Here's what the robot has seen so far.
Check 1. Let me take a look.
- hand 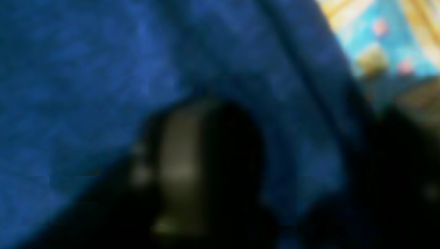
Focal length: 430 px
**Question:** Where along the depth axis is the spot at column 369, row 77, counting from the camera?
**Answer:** It's about 0.104 meters away.

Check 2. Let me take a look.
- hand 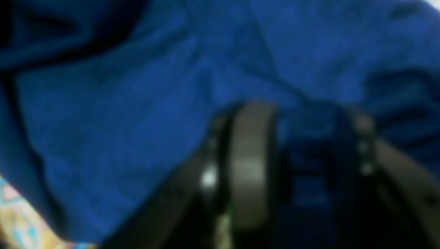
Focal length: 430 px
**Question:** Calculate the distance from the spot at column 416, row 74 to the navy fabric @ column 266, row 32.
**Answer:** The distance is about 0.066 meters.

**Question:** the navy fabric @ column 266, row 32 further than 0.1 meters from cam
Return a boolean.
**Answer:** true

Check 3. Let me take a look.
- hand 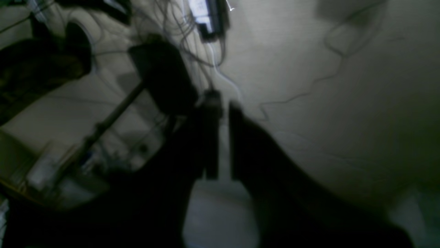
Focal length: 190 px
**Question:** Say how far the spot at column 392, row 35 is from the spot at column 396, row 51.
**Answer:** My estimate is 0.007 meters.

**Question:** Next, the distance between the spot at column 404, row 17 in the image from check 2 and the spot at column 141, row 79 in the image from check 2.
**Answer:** Roughly 0.113 meters in a straight line.

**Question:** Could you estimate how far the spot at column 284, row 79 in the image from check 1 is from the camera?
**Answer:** It's 0.102 meters away.

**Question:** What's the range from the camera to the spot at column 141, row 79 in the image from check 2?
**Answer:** Roughly 0.187 meters.

